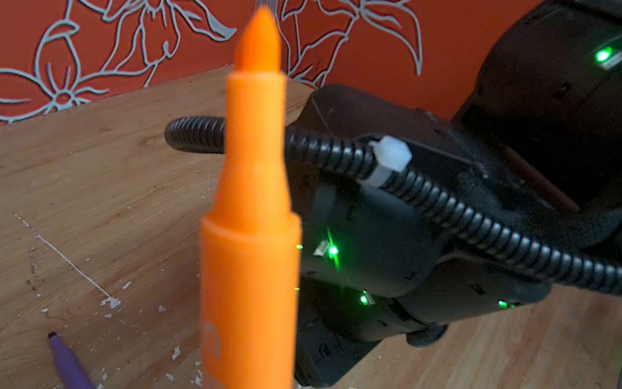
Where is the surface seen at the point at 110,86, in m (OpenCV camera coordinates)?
(-0.345, -0.174, 0.629)

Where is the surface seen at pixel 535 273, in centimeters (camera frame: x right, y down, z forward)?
(7.0, 2.5, 14.5)

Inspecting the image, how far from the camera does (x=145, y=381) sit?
0.915ft

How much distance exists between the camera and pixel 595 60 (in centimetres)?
16.5

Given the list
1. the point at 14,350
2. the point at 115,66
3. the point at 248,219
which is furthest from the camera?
the point at 115,66

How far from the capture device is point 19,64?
0.49 m

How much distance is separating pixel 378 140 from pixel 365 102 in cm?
2.8

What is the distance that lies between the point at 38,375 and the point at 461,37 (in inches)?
28.15

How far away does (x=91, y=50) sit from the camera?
1.887 ft

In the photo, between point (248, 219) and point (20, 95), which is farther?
point (20, 95)

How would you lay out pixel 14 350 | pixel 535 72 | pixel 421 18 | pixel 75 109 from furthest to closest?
pixel 421 18 > pixel 75 109 > pixel 14 350 > pixel 535 72

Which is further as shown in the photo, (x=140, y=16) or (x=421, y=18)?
(x=421, y=18)

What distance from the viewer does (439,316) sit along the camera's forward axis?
19.5 centimetres

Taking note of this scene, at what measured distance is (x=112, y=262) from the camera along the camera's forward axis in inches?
14.07

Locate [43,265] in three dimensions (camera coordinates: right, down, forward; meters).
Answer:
(-0.257, 0.064, 0.334)

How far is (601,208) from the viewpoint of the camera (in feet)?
0.51

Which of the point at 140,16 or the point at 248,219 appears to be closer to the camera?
the point at 248,219

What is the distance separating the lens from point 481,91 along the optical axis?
0.20 metres

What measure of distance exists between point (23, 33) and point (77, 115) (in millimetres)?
123

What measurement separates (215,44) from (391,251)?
0.74m

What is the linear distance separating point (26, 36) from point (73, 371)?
0.46m

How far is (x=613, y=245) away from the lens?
15.4 centimetres

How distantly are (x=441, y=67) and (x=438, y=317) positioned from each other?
23.99 inches
